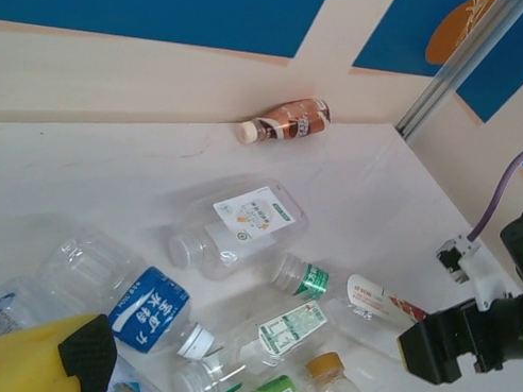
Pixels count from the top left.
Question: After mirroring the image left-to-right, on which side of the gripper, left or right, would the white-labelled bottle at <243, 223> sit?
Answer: right

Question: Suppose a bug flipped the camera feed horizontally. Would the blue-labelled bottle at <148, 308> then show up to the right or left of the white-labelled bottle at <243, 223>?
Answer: right

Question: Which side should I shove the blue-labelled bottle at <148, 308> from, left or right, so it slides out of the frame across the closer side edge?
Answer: right

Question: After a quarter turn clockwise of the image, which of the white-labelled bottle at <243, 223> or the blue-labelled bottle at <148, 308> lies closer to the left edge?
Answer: the blue-labelled bottle

